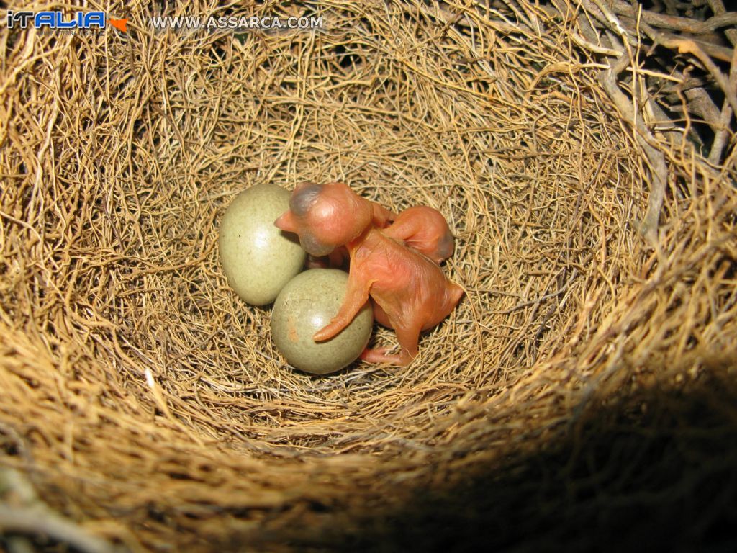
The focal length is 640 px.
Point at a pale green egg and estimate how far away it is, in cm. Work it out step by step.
Position in the image: (258, 245)
Opposite edges: (256, 184), (259, 304)
Apparent size = √((259 − 256)² + (304 − 184)²) = 120 px
Real size ≈ 2.7 cm
Depth = focal length × real size ÷ apparent size = 640 × 2.7 ÷ 120 = 14.4 cm
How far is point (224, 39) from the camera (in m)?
0.16
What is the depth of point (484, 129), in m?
0.15
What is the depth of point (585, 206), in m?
0.14
